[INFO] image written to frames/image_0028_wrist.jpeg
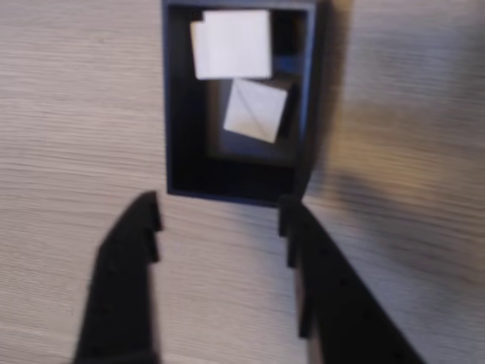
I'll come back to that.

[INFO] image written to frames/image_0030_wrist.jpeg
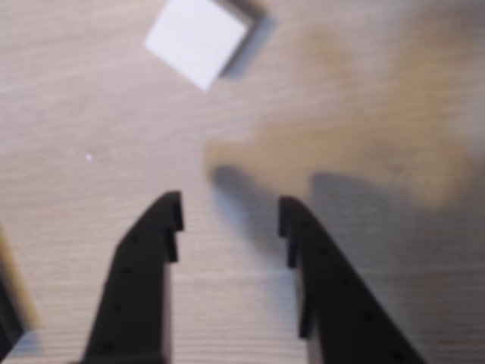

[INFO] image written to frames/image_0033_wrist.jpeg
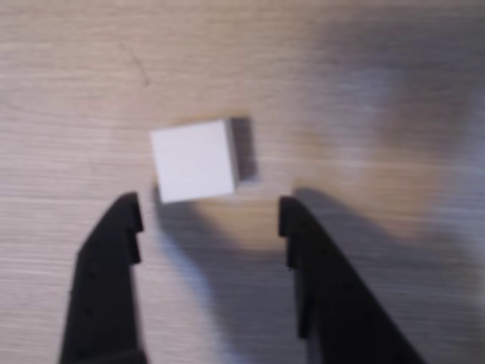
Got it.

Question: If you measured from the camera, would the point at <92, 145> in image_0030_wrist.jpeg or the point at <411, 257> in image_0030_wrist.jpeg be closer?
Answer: Out of the point at <92, 145> in image_0030_wrist.jpeg and the point at <411, 257> in image_0030_wrist.jpeg, closest to the camera is the point at <411, 257> in image_0030_wrist.jpeg.

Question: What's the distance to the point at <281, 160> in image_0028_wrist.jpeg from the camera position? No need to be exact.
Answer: Relative to the camera, the point at <281, 160> in image_0028_wrist.jpeg sits at a depth of 193 millimeters.

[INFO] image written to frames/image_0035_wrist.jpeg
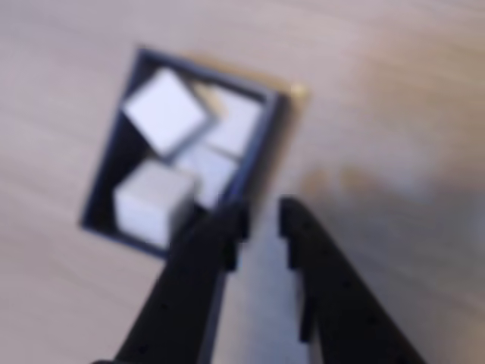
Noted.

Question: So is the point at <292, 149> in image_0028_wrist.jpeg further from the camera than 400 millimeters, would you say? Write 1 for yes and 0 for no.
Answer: 0

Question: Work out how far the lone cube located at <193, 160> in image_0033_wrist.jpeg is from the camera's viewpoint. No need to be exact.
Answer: In camera coordinates, the lone cube located at <193, 160> in image_0033_wrist.jpeg has a depth of 118 millimeters.

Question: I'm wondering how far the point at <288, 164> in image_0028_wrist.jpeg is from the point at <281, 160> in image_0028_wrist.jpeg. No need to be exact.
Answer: The vector from the point at <281, 160> in image_0028_wrist.jpeg to the point at <288, 164> in image_0028_wrist.jpeg has a length of 6 millimeters.

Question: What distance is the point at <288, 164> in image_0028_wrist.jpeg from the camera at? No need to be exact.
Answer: The range from the camera to the point at <288, 164> in image_0028_wrist.jpeg is 192 millimeters.

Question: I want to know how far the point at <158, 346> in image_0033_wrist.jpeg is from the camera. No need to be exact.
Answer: The point at <158, 346> in image_0033_wrist.jpeg is at a depth of 142 millimeters.

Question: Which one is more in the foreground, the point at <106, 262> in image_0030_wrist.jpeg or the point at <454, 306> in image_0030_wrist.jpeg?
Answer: Looking at the point at <106, 262> in image_0030_wrist.jpeg and the point at <454, 306> in image_0030_wrist.jpeg, what sits nearer the lens is the point at <454, 306> in image_0030_wrist.jpeg.

